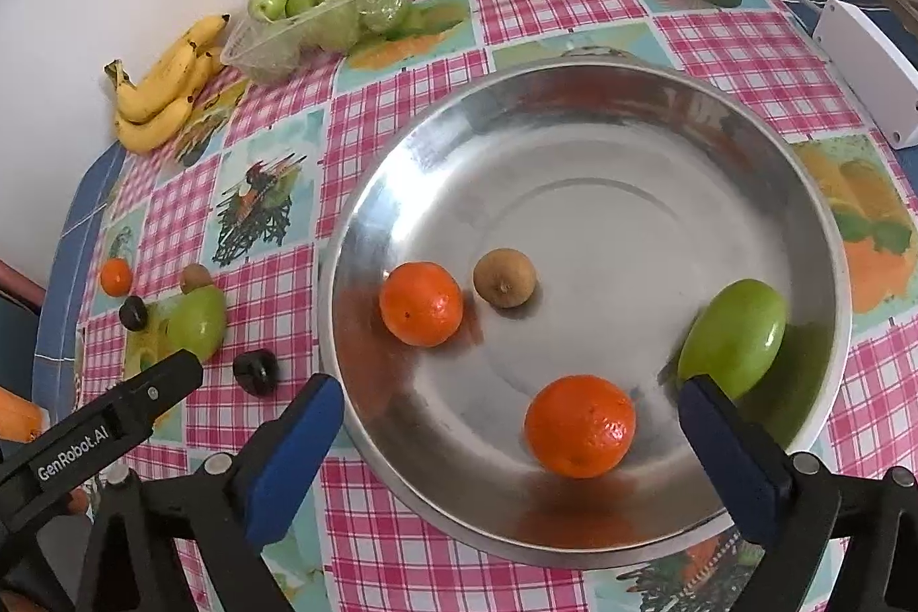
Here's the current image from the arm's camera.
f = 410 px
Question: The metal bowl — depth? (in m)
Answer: 0.201 meters

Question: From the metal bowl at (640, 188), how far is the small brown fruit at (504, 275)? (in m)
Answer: 0.088 meters

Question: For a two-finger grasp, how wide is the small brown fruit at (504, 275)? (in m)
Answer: 0.027 meters

